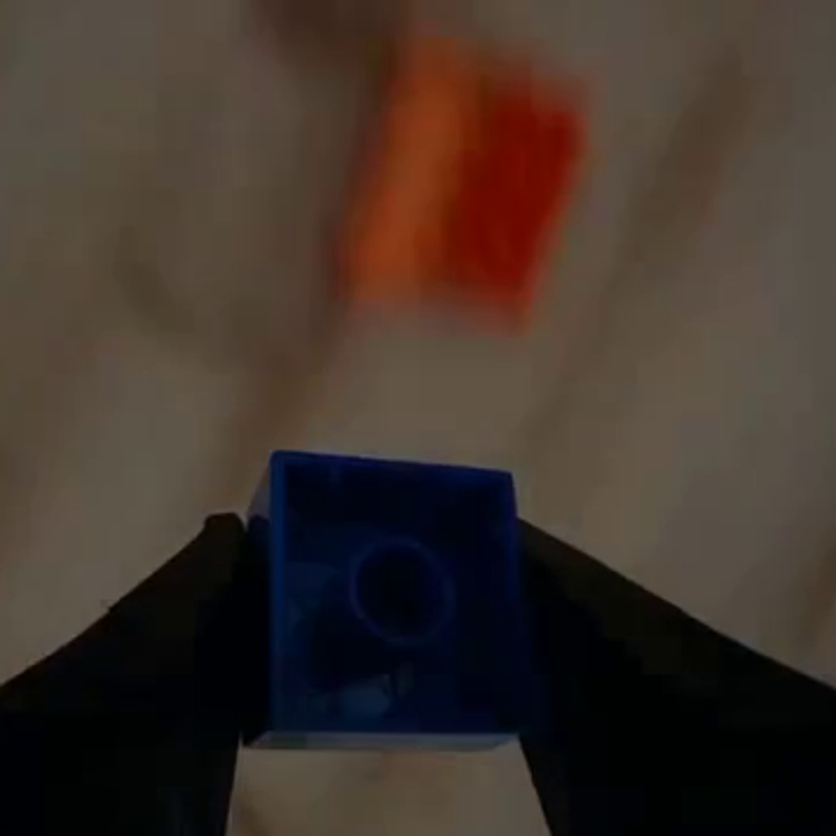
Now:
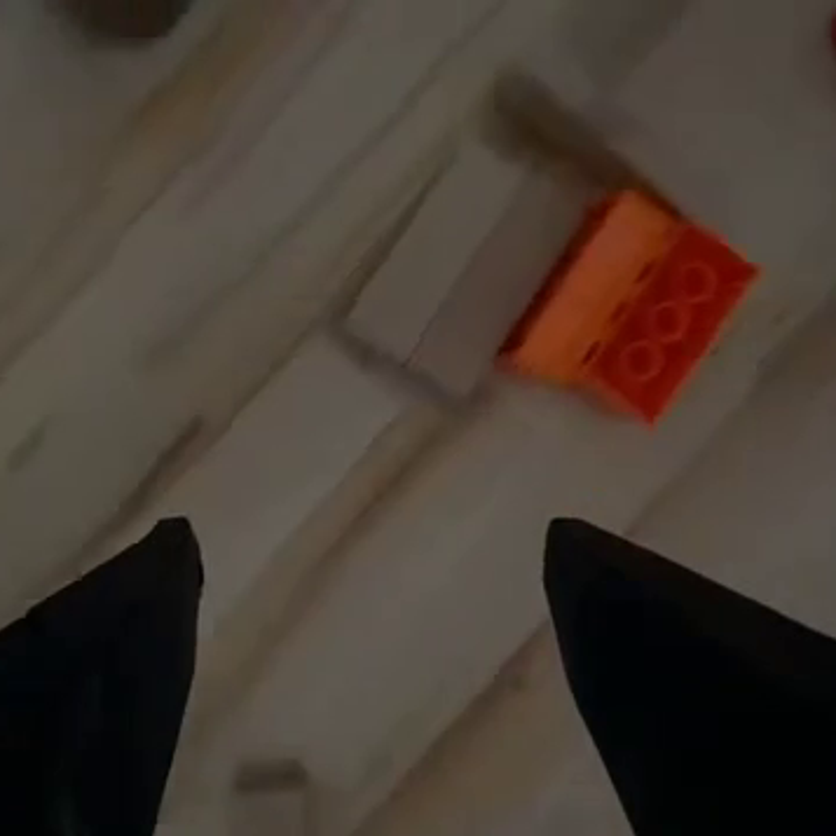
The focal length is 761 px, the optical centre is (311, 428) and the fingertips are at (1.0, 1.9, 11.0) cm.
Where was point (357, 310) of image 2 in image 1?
[151, 267]
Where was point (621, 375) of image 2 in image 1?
[471, 268]
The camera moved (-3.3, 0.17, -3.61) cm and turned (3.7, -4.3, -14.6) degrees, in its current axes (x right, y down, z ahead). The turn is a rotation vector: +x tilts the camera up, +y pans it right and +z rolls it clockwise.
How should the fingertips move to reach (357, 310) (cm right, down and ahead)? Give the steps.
In image 1: (151, 267)
Lens distortion: small
Without the rotation = (151, 267) rotated by (-3.7, 4.3, 14.6) degrees = (249, 292)
Parallax in x = 249 - 357 = -108 px
Pixels from centre = 249 - 311 = -62 px
Depth = (focal length * move right - pixels from centre * move ahead) / parallax = (761 * (-3.3) - (-62) * (-3.61)) / (-108) = (-2511.3 - 223.82) / (-108) = -2735.12 / (-108) = 25.3 cm
Right of the camera = (x - centre x) * depth / focal length = (357 - 311) * 25.3 / 761 = 1.5 cm
Down from the camera = (y - centre y) * depth / focal length = (310 - 428) * 25.3 / 761 = -3.9 cm
From the fingertips = (right, down, depth) - fingertips = (1.5, -3.9, 25.3) - (1.0, 1.9, 11.0) = (0.5, -5.8, 14.3) cm
Between the fingers? no
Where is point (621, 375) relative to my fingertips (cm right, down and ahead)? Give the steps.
In image 1: (471, 268)
Lens distortion: small
Without the rotation = (471, 268) rotated by (-3.7, 4.3, 14.6) degrees = (559, 368)
Parallax in x = 559 - 621 = -62 px
Pixels from centre = 559 - 311 = 248 px
Depth = (focal length * move right - pixels from centre * move ahead) / parallax = (761 * (-3.3) - 248 * (-3.61)) / (-62) = (-2511.3 - (-895.28)) / (-62) = -1616.02 / (-62) = 26.1 cm
Right of the camera = (x - centre x) * depth / focal length = (621 - 311) * 26.1 / 761 = 10.6 cm
Down from the camera = (y - centre y) * depth / focal length = (375 - 428) * 26.1 / 761 = -1.8 cm
From the fingertips = (right, down, depth) - fingertips = (10.6, -1.8, 26.1) - (1.0, 1.9, 11.0) = (9.6, -3.7, 15.1) cm
Between the fingers? no
